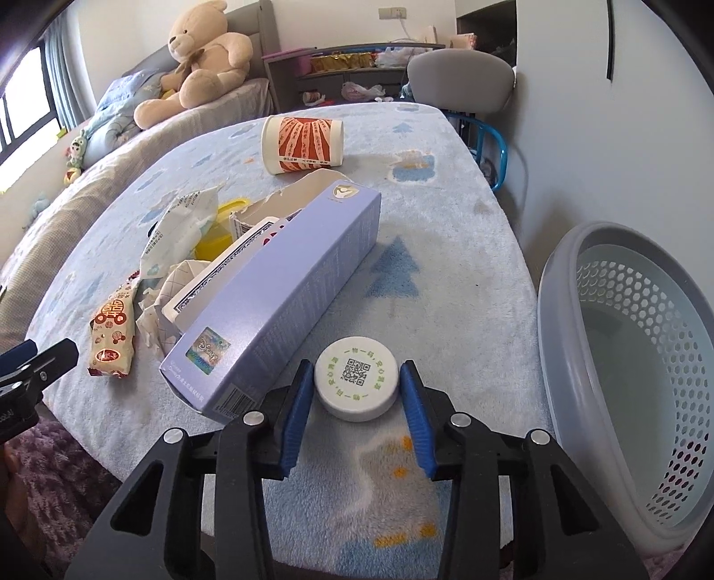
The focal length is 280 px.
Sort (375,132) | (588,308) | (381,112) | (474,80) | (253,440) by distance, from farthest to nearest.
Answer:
(474,80)
(381,112)
(375,132)
(588,308)
(253,440)

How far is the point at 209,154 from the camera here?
0.404m

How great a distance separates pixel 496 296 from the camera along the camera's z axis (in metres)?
0.150

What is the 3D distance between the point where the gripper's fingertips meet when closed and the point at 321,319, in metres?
0.041

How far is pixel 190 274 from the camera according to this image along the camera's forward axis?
12.0cm

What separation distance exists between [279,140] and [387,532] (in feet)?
1.012

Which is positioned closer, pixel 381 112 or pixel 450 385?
pixel 450 385

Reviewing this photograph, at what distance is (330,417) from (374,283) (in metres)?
0.083

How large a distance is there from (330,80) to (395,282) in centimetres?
153.8

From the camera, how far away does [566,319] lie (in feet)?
0.333

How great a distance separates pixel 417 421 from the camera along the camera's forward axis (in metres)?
0.088

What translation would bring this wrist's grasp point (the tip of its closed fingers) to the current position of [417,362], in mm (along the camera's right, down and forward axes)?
(29, -5, 2)

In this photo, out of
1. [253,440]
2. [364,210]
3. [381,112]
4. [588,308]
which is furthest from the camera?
[381,112]

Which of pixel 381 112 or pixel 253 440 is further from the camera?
pixel 381 112

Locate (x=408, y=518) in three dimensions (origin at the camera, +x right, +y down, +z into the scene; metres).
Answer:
(0.021, 0.091, 0.086)

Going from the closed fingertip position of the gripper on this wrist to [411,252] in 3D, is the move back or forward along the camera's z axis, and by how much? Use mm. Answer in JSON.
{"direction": "forward", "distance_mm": 50}

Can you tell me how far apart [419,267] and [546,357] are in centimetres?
9.5

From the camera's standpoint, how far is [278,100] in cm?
100.6

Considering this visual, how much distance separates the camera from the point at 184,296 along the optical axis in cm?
10.8

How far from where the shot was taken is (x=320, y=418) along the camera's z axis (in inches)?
4.66

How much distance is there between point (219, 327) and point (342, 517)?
3.75 inches

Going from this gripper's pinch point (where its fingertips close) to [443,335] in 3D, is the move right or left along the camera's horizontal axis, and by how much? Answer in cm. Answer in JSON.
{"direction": "right", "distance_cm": 4.4}

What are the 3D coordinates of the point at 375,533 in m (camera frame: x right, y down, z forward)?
(0.008, 0.097, 0.083)

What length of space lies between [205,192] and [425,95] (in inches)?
33.57

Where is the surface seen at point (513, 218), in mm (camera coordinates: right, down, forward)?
(541, -279, 812)

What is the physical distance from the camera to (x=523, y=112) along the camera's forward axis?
59.1 centimetres

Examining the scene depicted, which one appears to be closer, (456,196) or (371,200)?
(371,200)
